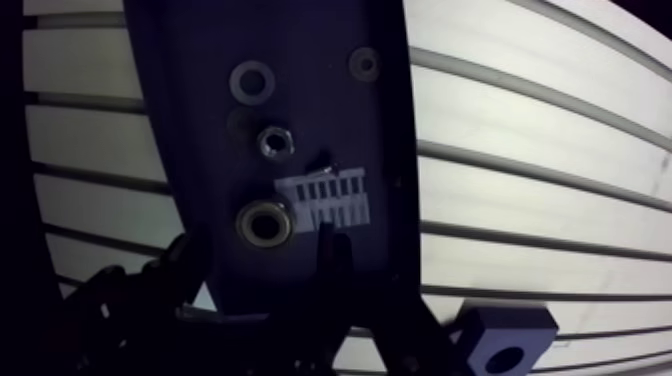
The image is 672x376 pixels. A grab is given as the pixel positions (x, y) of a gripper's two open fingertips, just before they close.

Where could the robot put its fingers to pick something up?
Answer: [[221, 208], [315, 230]]

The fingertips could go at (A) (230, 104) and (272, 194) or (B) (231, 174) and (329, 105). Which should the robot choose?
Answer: B

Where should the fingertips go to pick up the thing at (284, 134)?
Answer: [[238, 125], [314, 151]]

